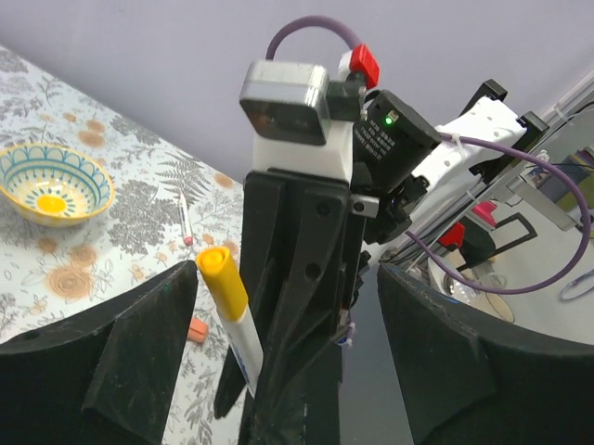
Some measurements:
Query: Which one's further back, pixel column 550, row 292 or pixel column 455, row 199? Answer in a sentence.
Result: Out of pixel column 550, row 292 and pixel column 455, row 199, the one further from the camera is pixel column 550, row 292.
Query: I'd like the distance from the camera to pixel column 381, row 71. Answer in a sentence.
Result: From the lens, pixel column 381, row 71 is about 644 mm away.
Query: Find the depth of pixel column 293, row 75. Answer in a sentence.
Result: The camera sees pixel column 293, row 75 at a depth of 171 mm.
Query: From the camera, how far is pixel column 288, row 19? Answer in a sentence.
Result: Pixel column 288, row 19 appears at a camera distance of 609 mm.
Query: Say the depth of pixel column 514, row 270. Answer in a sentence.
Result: Along the camera's viewing axis, pixel column 514, row 270 is 2366 mm out.
